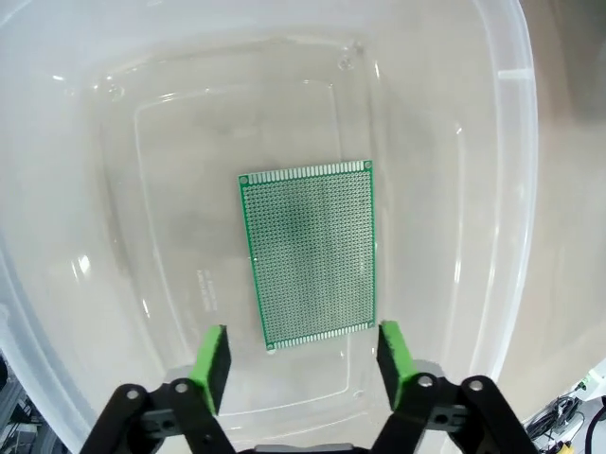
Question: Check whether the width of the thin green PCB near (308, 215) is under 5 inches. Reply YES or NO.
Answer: YES

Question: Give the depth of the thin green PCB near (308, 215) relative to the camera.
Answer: About 199 millimetres

